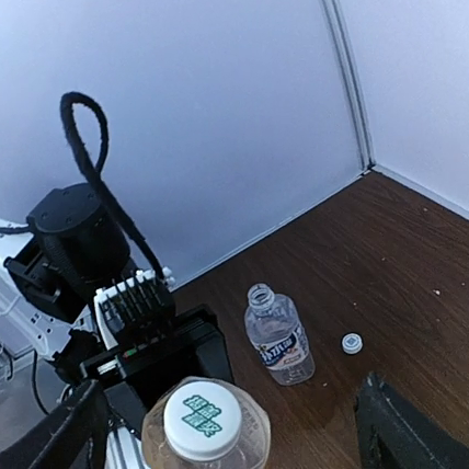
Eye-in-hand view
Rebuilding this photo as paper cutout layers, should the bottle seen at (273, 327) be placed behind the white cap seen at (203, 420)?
Yes.
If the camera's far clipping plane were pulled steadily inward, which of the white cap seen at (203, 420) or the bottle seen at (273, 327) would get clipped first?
The bottle.
